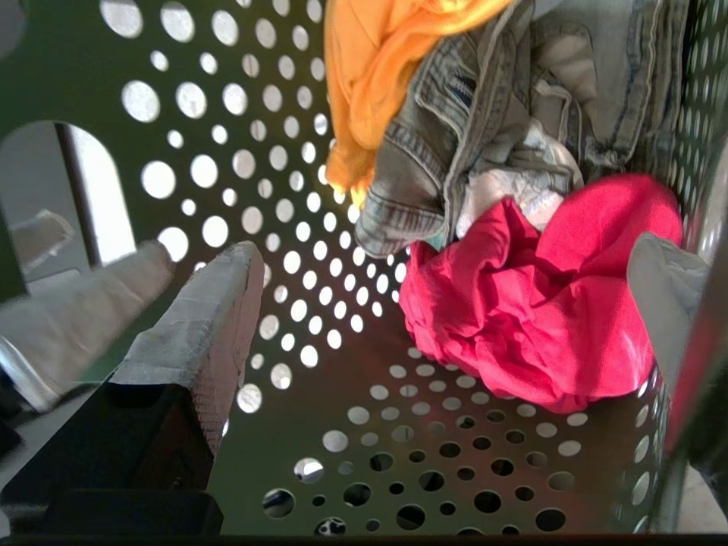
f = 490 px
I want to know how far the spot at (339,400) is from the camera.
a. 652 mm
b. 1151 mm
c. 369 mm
c.

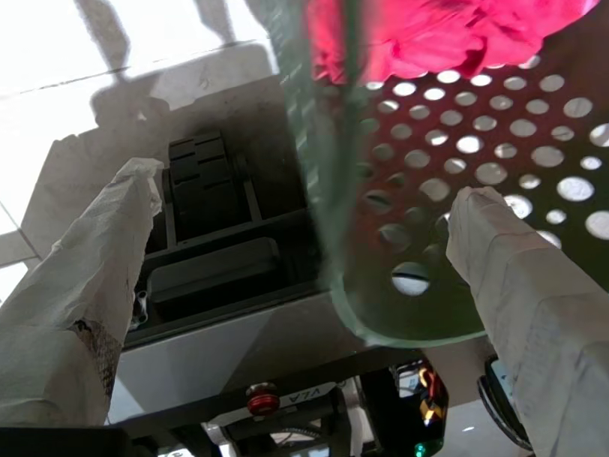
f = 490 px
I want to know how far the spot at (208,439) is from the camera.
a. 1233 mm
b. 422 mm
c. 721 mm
b.

